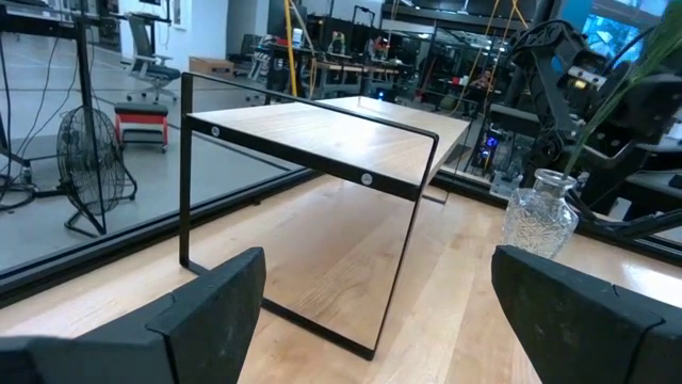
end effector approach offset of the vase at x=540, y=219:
25 centimetres
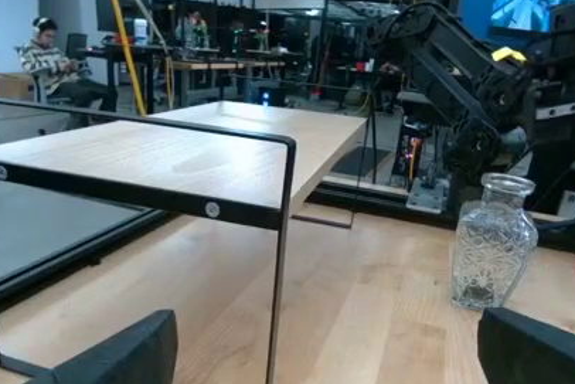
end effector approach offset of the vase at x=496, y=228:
28 centimetres
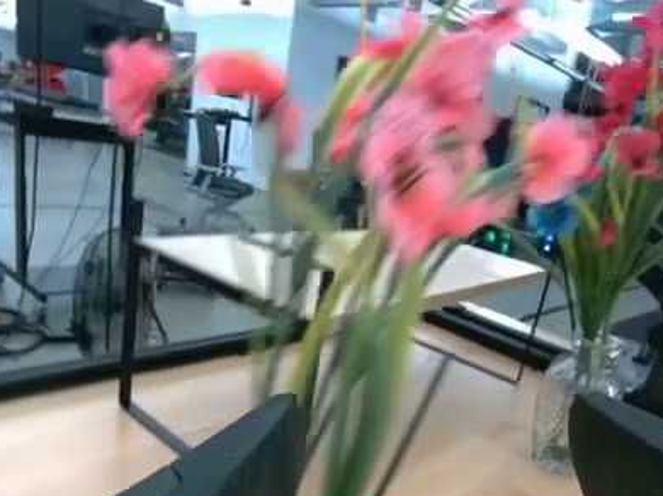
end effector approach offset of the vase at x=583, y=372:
32 centimetres
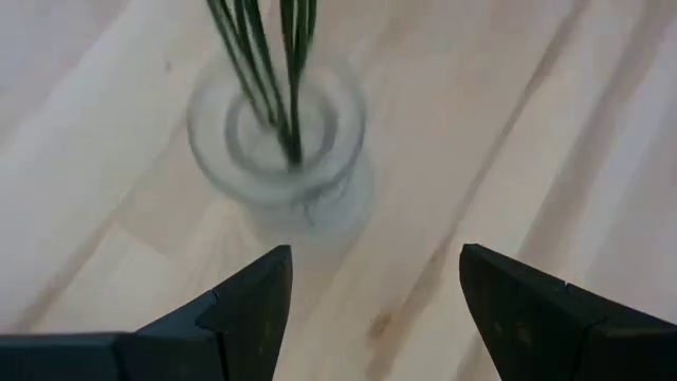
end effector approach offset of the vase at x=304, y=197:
8 centimetres
